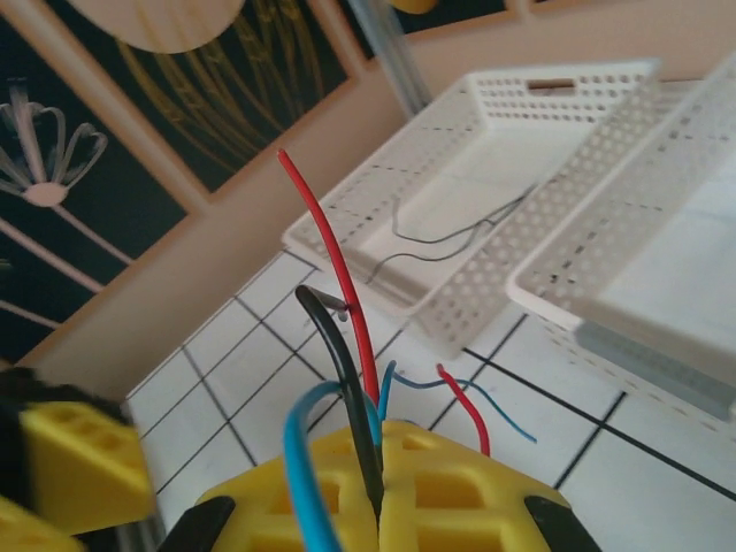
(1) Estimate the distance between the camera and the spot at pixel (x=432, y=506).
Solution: approximately 0.071 m
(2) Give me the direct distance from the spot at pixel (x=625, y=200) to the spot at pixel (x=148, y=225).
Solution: approximately 0.594 m
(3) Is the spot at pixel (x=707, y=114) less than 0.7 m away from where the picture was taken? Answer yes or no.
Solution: yes
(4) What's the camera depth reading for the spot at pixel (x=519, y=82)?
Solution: approximately 0.537 m
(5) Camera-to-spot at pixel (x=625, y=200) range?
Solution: approximately 0.343 m
